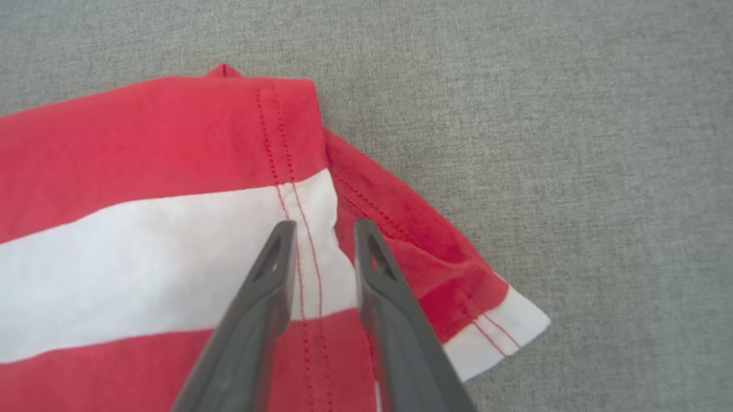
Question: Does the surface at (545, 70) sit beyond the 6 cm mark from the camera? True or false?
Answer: True.

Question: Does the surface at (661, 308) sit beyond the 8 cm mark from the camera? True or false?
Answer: True.

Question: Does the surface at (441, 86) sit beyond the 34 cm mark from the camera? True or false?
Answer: False.

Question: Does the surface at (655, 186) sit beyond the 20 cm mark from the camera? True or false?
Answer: False.

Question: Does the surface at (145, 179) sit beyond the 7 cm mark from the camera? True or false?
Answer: True.

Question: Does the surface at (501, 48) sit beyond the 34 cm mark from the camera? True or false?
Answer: False.

